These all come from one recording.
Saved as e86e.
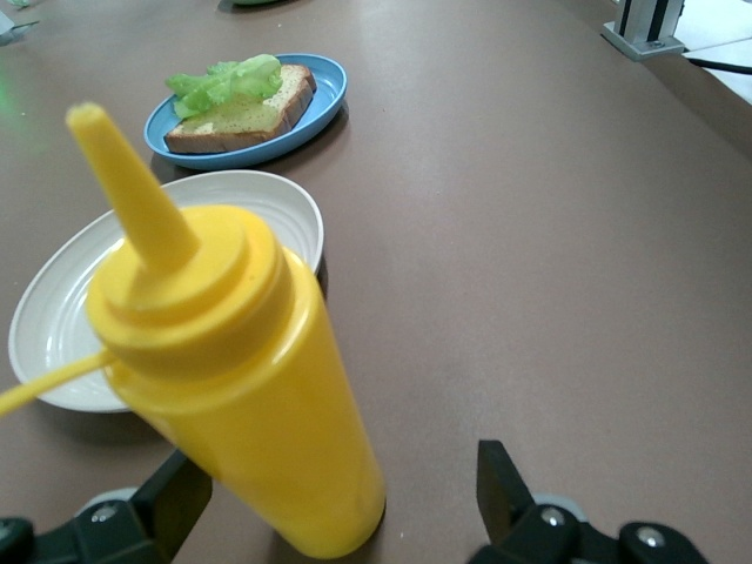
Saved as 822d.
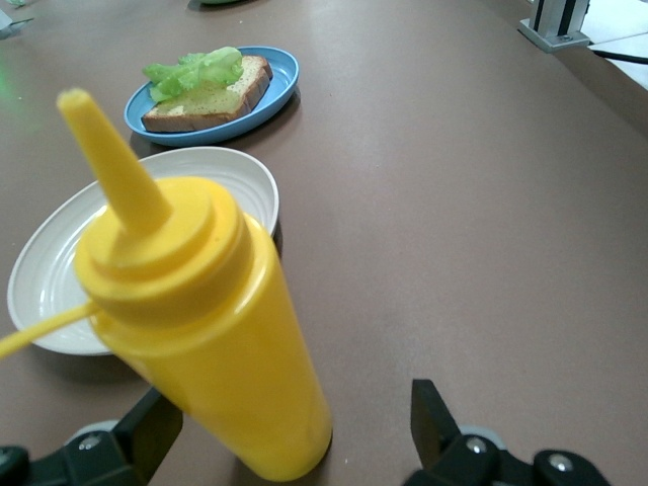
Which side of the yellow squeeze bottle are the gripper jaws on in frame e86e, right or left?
Right.
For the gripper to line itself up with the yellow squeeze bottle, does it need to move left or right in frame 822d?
Left.
